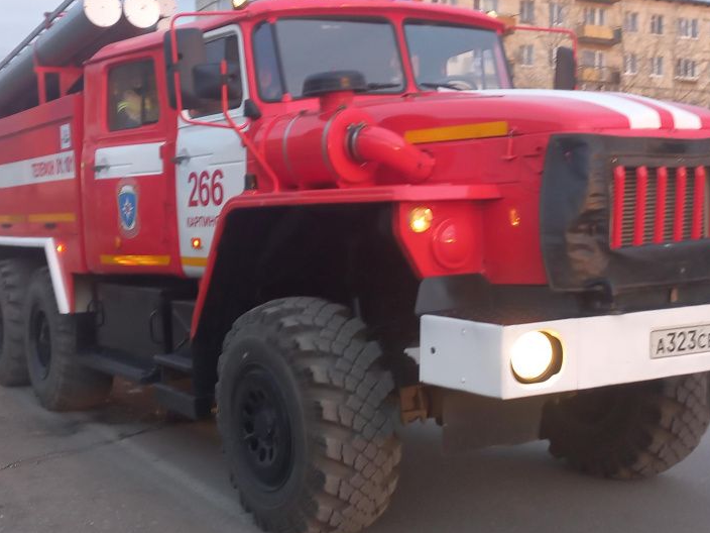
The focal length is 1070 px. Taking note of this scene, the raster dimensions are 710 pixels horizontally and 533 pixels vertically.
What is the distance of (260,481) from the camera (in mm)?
5269

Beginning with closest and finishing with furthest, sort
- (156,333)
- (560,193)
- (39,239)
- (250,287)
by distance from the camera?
(560,193) < (250,287) < (156,333) < (39,239)

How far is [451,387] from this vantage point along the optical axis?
4224 mm

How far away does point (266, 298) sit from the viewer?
5632 mm

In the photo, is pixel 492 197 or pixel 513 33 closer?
pixel 492 197

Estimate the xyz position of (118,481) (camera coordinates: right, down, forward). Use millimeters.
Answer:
(-1390, 1259, 6271)

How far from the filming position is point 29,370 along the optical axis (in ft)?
28.7

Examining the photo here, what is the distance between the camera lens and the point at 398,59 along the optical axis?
5972 mm

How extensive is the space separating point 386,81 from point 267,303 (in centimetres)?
147

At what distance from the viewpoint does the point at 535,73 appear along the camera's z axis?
2524 centimetres

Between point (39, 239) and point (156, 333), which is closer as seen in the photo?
point (156, 333)

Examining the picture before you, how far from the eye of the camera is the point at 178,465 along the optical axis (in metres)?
6.61

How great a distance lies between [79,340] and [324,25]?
3.26m

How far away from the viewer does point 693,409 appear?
572 centimetres

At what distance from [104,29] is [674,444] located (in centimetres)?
472

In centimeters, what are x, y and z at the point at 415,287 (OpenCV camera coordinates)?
(28, 10, 499)

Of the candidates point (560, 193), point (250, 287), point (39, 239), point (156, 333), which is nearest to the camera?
point (560, 193)

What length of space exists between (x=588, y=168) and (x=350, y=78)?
1298 mm

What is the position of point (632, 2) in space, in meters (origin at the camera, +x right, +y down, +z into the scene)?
(12.41, -11.79, 48.22)

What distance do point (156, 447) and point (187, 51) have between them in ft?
9.31

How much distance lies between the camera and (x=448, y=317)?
430cm

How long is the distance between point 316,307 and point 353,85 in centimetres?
107

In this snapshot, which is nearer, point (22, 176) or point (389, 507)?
point (389, 507)
